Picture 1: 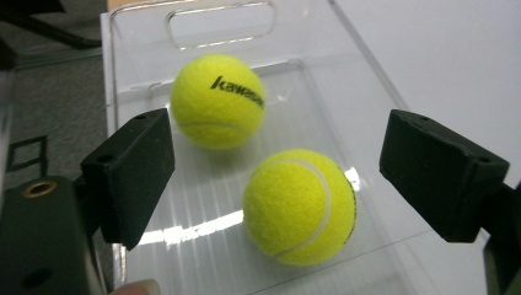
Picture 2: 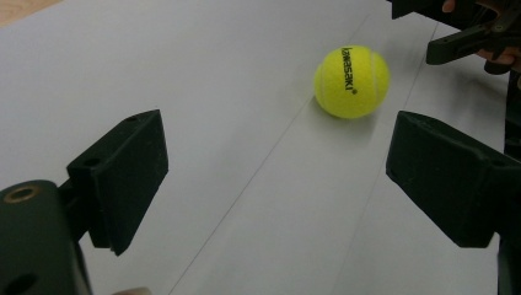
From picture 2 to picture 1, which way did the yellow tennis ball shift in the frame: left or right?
left

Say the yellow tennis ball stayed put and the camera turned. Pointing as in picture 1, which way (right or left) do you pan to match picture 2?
left

